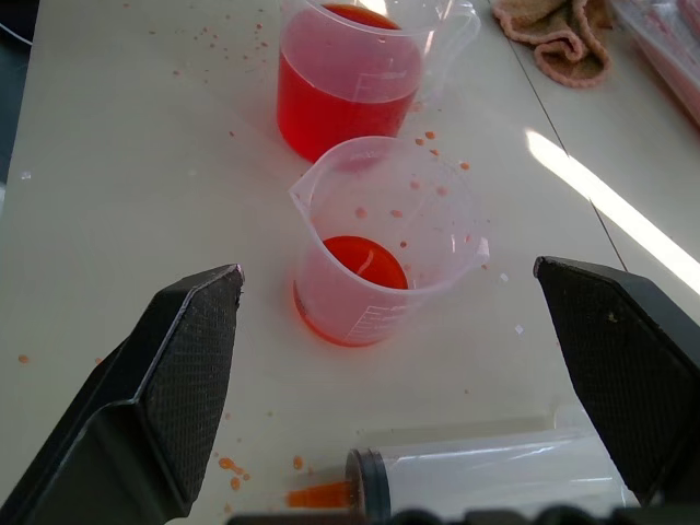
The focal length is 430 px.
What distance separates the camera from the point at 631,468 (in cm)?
7.0

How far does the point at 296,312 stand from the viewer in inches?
9.49

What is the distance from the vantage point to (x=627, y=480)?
0.072 meters

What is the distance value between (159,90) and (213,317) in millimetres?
267

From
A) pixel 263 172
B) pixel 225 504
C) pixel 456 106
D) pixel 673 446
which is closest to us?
pixel 673 446

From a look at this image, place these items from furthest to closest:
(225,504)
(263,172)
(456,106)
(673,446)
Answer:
(456,106) → (263,172) → (225,504) → (673,446)

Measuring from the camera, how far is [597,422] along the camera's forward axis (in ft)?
0.260

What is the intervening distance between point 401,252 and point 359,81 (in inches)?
3.83

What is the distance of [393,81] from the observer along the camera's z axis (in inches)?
9.51

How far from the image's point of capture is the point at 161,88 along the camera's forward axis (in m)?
0.293

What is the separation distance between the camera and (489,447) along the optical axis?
8.43 inches

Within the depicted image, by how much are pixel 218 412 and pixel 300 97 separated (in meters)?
0.214

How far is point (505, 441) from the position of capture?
0.732ft

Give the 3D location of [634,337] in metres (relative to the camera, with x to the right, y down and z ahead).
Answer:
(0.046, 0.012, 0.069)

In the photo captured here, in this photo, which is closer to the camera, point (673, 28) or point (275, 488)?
point (275, 488)

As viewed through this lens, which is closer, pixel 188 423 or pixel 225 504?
pixel 188 423

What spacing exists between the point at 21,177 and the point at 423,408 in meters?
0.258

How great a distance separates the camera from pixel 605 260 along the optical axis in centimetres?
32.2

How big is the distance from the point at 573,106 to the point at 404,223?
0.272 metres

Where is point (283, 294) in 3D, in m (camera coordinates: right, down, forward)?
(-0.036, 0.019, 0.245)

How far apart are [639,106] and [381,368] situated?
390 millimetres

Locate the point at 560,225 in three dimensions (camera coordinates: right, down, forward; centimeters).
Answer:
(16.3, -2.8, 33.0)
